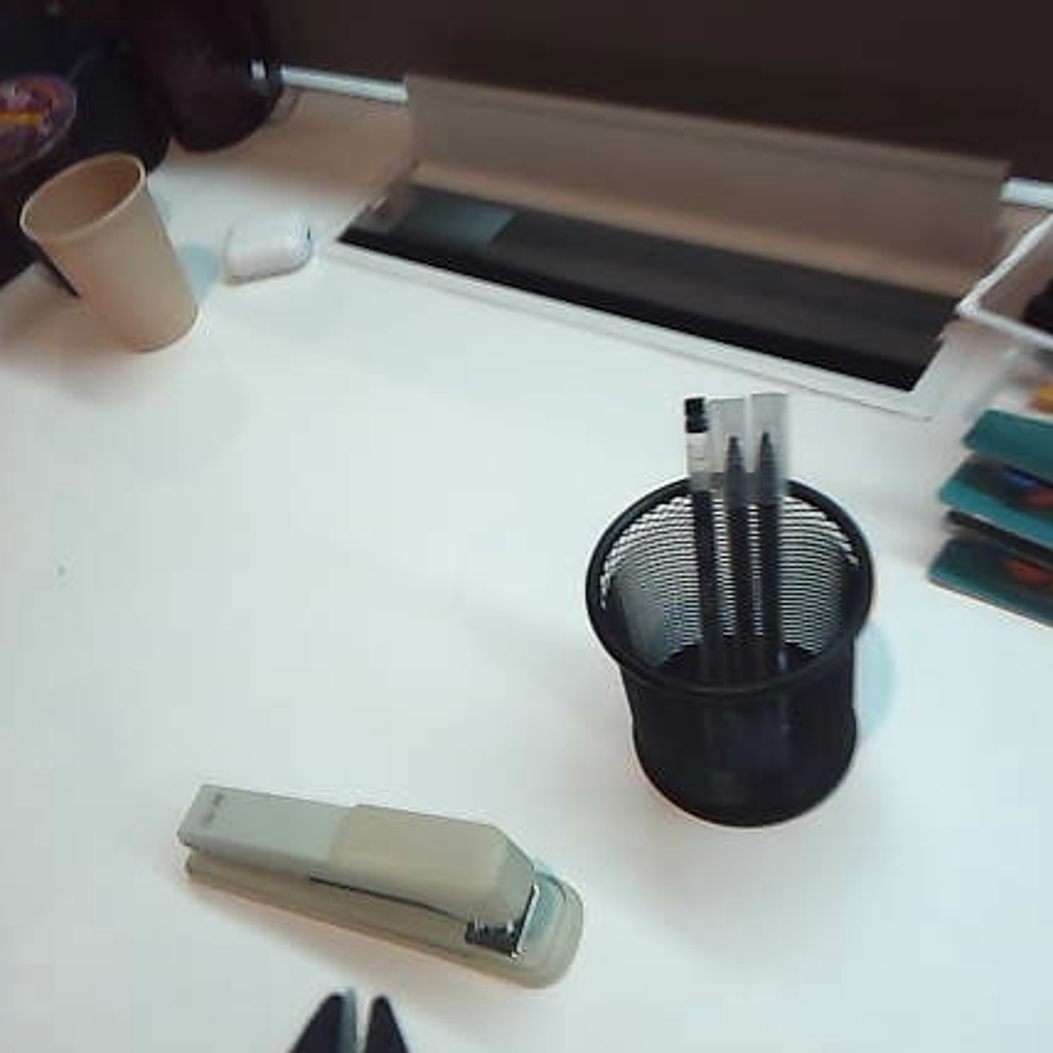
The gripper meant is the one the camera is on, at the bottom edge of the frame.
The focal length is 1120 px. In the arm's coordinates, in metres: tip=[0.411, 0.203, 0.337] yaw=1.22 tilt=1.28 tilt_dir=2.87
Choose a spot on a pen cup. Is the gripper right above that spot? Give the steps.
Pen cup: at (751, 751)
Going straight down, the gripper lands: below the picture
Error right in the picture: about 0.045 m
Error up in the picture: about 0.176 m
Picture right, in the arm's axes = (cos(yaw), sin(yaw)) = (cos(1.22), sin(1.22)) = (0.344, 0.939)
Picture up, in the arm's axes = (-sin(yaw), cos(yaw)) = (-0.939, 0.344)
Move = error right * picture right + error up * picture up = 0.045 * (0.344, 0.939) + 0.176 * (-0.939, 0.344) = (-0.150, 0.103) m
Target = tip + move = (0.411, 0.203) + (-0.150, 0.103) = (0.261, 0.306) m
Length of the move = sqrt((-0.150)^2 + 0.103^2) = 0.182 m
Lined up (within 0.02 m)? 0.182 >= 0.02, so no
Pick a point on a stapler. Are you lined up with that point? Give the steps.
Stapler: at (434, 884)
Going straight down, the gripper lands: below the picture
Error right in the picture: about -0.063 m
Error up in the picture: about 0.135 m
Picture right, in the arm's axes = (cos(yaw), sin(yaw)) = (cos(1.22), sin(1.22)) = (0.344, 0.939)
Picture up, in the arm's axes = (-sin(yaw), cos(yaw)) = (-0.939, 0.344)
Move = error right * picture right + error up * picture up = -0.063 * (0.344, 0.939) + 0.135 * (-0.939, 0.344) = (-0.148, -0.013) m
Target = tip + move = (0.411, 0.203) + (-0.148, -0.013) = (0.263, 0.190) m
Length of the move = sqrt((-0.148)^2 + (-0.013)^2) = 0.149 m
Lined up (within 0.02 m)? 0.149 >= 0.02, so no
